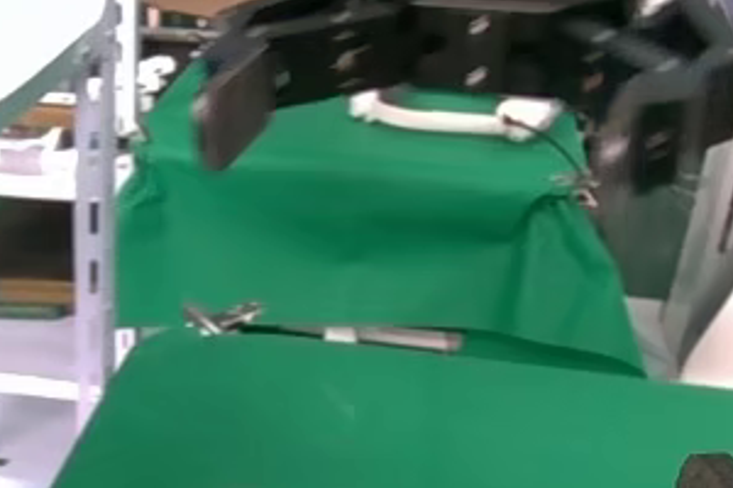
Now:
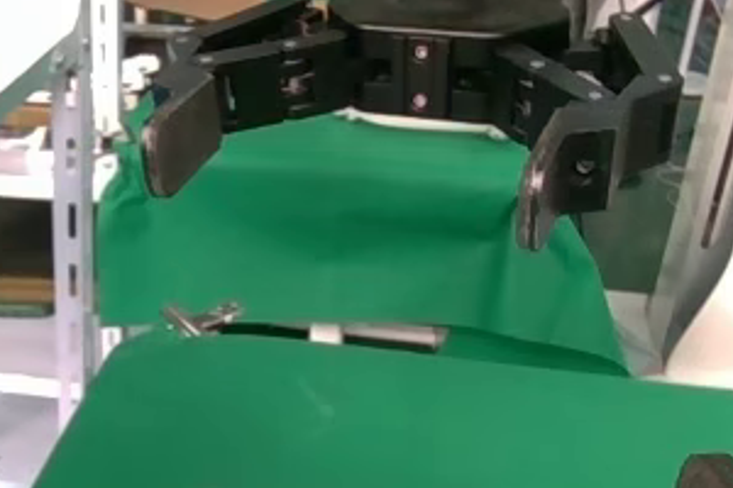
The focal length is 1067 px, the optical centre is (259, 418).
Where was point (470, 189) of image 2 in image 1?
[489, 190]
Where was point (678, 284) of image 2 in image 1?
[693, 290]
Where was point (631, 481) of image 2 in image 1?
[660, 483]
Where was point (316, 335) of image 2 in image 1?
[332, 337]
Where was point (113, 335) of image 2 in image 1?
[127, 336]
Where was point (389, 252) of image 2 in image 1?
[406, 254]
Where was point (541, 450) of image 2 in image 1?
[567, 451]
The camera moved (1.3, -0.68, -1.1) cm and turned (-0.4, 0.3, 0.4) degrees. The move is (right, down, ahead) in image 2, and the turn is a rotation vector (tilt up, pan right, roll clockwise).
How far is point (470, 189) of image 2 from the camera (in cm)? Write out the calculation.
In image 1: (489, 190)
Lens distortion: small
Corrected for the turn = (489, 190) rotated by (0.4, -0.3, -0.4) degrees = (482, 181)
Parallax in x = 482 - 470 = 12 px
Pixels from centre = 482 - 259 = 223 px
Depth = (focal length × move right - pixels from centre × move ahead) / parallax = (1067 × 1.3 - 223 × (-1.1)) / 12 = (1387.1 - (-245.3)) / 12 = 1632.4 / 12 = 136.0 cm
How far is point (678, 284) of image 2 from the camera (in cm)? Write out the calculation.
In image 1: (693, 290)
Lens distortion: small
Corrected for the turn = (693, 290) rotated by (0.4, -0.3, -0.4) degrees = (686, 280)
Parallax in x = 686 - 678 = 8 px, too small to triangulate
Estimated depth ≈ 200.9 cm
